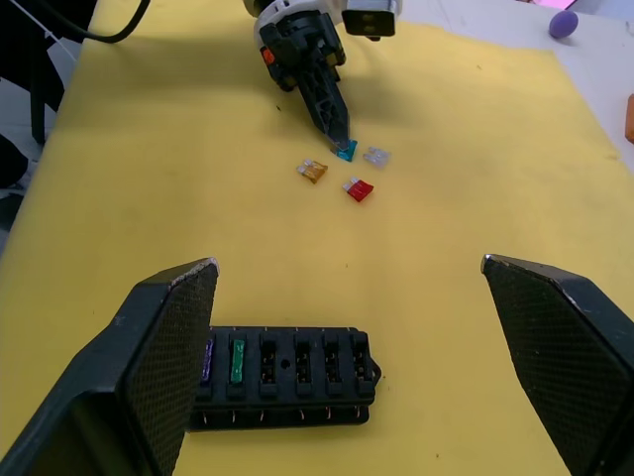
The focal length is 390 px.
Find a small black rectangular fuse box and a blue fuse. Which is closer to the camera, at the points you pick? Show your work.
Small black rectangular fuse box: pixel (269, 377), depth ≈ 18.2 cm
Blue fuse: pixel (344, 154), depth ≈ 29.8 cm
Depths: 18.2 < 29.8
Closer: small black rectangular fuse box
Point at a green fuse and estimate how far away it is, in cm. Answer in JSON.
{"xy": [239, 344], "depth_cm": 18.6}
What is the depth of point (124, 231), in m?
0.226
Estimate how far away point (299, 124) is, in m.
0.303
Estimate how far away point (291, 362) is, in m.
0.186
